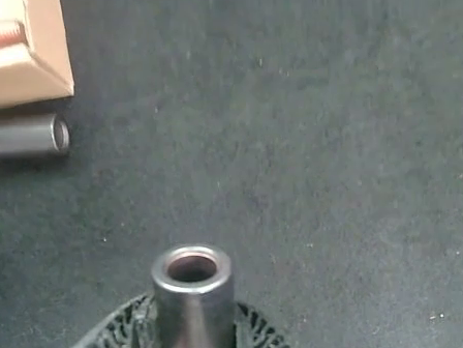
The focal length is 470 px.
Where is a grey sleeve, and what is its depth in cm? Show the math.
Position in the image: (192, 340)
Opposite edges: (157, 325), (233, 318)
Apparent size = √((233 − 157)² + (325 − 318)²) = 76 px
Actual size ≈ 1.9 cm
Distance = focal length × actual size ÷ apparent size = 470 × 1.9 ÷ 76 = 11.8 cm
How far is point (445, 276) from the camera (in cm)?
20.0
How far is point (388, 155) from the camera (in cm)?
20.3
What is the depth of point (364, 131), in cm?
20.4
